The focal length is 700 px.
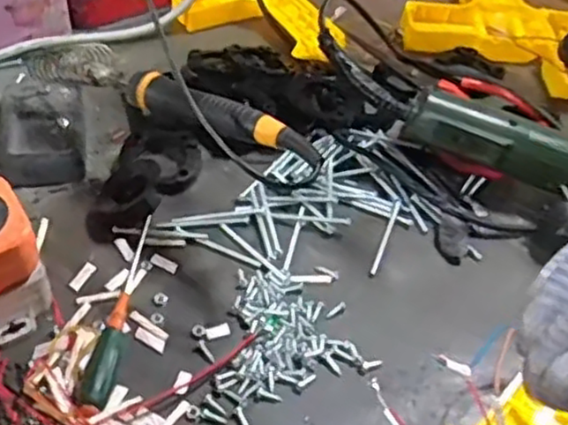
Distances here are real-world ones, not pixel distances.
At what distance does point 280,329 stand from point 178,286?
6.8 centimetres

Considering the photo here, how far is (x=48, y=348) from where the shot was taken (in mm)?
388

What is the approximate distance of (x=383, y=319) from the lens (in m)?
0.43

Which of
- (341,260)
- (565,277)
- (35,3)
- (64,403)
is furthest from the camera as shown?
(35,3)

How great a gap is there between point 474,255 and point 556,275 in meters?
0.20

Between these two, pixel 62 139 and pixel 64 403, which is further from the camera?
pixel 62 139

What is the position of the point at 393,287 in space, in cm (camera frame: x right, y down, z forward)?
(6.6, 4.5, 45.1)

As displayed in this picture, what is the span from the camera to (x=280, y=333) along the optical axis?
16.17 inches

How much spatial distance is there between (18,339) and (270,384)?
0.14m

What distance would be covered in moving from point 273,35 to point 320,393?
35.2 cm

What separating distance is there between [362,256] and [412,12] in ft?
0.90

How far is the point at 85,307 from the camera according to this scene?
1.325ft

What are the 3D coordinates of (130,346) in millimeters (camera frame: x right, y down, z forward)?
(-87, 76, 399)

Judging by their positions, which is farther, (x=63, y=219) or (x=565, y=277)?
(x=63, y=219)

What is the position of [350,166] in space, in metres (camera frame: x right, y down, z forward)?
(0.048, -0.035, 0.522)

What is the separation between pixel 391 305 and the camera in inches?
17.28

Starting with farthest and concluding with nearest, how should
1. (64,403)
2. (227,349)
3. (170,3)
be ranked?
(170,3) → (227,349) → (64,403)

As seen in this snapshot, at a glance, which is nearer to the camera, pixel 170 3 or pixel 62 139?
pixel 62 139

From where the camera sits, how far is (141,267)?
0.43 metres

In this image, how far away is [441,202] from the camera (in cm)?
49.4

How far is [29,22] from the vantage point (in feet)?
1.86

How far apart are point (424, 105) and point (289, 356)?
19.6 cm

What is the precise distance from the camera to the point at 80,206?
46.9cm
